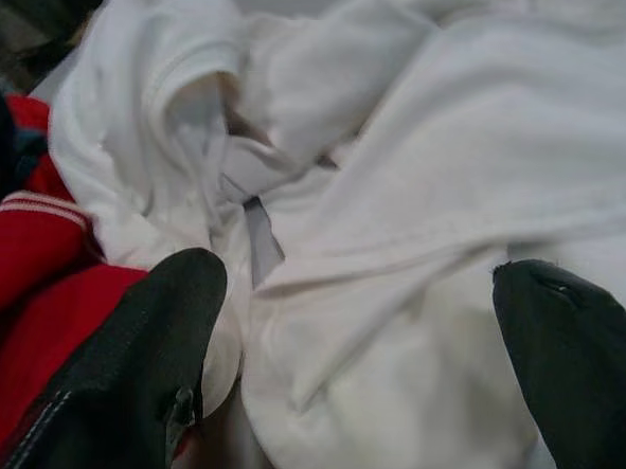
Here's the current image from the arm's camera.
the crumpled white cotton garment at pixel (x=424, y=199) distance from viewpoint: 143 millimeters.
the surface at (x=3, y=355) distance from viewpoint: 146 millimeters.
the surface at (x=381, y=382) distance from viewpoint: 122 millimeters.
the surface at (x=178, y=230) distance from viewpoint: 183 millimeters.
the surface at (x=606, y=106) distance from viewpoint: 133 millimeters.
